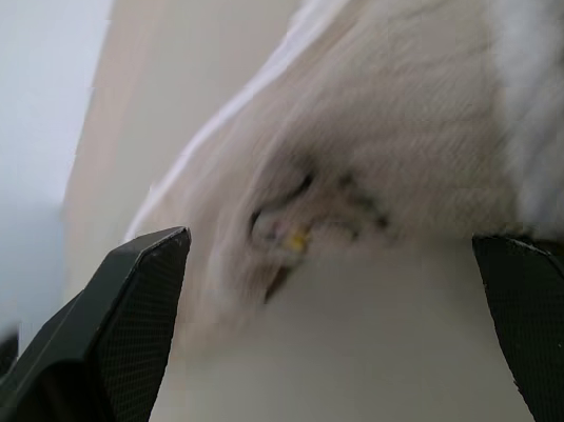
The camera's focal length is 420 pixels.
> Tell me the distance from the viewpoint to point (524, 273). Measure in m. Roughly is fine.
0.07 m
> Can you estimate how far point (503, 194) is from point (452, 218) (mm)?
10 mm
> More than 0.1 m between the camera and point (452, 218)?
No
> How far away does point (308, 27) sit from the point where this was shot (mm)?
112 mm
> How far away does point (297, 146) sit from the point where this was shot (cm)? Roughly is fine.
10 cm
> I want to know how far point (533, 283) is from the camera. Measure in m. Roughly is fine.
0.07 m
